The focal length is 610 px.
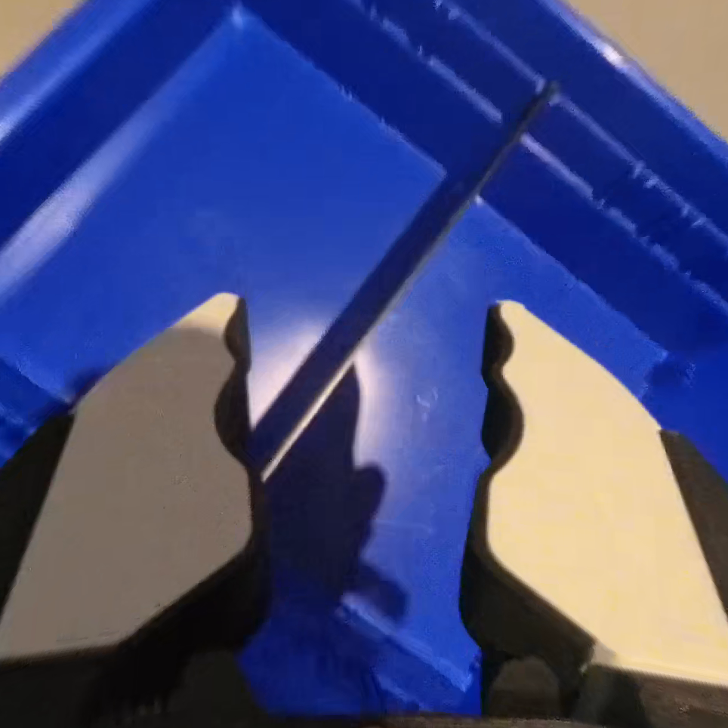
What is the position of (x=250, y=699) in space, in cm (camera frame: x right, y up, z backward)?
(-1.0, -3.0, -5.7)

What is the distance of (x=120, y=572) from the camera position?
0.225 ft

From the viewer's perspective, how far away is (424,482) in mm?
270

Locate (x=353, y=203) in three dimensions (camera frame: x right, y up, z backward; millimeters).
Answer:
(-5, 75, -273)

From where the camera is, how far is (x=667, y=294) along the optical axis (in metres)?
0.263

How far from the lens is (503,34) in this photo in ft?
0.674

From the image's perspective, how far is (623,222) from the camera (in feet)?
0.797

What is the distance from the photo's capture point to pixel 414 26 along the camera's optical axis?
22.4 centimetres

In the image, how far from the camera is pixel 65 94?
21.0 cm

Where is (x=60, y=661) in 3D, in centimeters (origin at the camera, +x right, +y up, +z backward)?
(-3.0, -2.9, -6.1)

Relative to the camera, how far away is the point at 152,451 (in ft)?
0.275

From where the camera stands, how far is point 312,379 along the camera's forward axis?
26.3 cm
